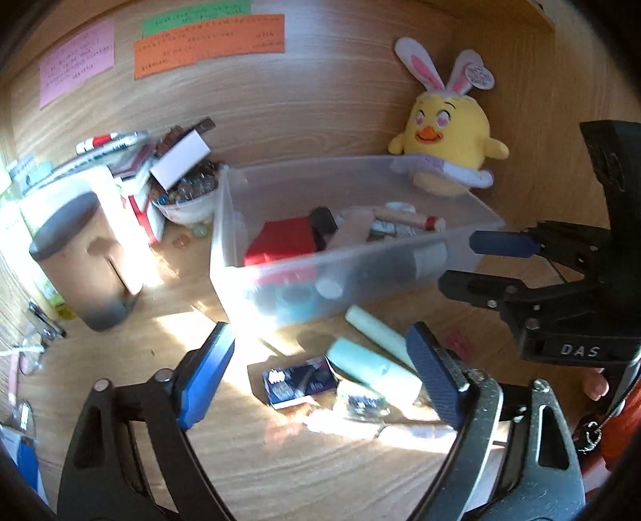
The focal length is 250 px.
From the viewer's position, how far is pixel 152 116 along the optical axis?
0.233m

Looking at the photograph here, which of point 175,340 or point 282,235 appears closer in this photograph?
point 175,340

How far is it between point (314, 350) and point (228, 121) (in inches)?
12.21

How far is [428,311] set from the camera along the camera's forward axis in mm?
208

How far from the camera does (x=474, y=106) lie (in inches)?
10.26

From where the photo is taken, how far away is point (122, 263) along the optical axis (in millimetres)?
142

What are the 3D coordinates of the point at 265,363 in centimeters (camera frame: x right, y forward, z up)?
(-4.2, 17.1, -7.9)

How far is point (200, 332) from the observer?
186 millimetres

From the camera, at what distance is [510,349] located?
170 mm

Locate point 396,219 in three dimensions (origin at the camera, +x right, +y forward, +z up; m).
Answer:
(0.080, 0.250, 0.042)

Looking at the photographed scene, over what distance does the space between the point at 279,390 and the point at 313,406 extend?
0.086 feet

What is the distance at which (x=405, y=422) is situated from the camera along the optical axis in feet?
0.451

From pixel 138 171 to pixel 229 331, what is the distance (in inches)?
8.79

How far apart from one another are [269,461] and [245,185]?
0.849ft

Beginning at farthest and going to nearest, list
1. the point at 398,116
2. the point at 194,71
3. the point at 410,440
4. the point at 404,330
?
the point at 398,116 > the point at 194,71 > the point at 404,330 > the point at 410,440

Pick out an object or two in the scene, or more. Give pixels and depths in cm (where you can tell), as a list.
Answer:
- clear plastic bin (281,293)
- brown lidded canister (88,261)
- wooden desk (305,473)
- dark blue packet (299,383): 15.4 cm

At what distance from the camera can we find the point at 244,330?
7.20 inches

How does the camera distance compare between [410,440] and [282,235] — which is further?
[282,235]
